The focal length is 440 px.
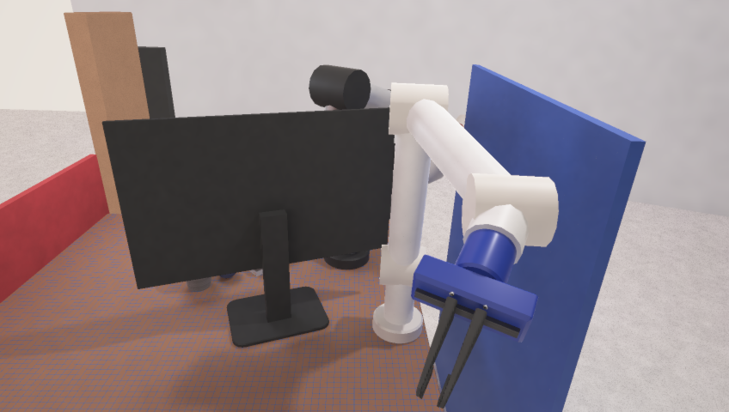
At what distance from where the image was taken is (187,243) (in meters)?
0.891

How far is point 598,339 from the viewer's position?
1.959m

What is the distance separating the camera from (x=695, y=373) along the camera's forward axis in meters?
1.790

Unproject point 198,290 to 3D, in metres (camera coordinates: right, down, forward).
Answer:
(-0.427, 0.217, 1.124)

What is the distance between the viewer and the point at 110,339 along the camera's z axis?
95.7 centimetres

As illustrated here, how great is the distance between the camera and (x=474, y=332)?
40.5 cm

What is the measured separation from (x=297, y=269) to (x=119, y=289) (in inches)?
17.86

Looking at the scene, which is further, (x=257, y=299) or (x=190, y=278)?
(x=257, y=299)

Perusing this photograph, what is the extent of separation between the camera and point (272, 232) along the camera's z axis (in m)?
0.922

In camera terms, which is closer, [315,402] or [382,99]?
[315,402]

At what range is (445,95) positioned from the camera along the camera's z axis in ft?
2.367

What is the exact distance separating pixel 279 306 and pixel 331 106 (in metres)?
0.488

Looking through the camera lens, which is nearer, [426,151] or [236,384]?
[426,151]

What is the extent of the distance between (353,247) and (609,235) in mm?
567

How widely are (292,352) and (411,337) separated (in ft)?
0.858

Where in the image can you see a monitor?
(253, 202)

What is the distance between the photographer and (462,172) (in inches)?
22.95

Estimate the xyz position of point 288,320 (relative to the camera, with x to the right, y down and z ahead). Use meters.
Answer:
(-0.177, 0.267, 1.020)
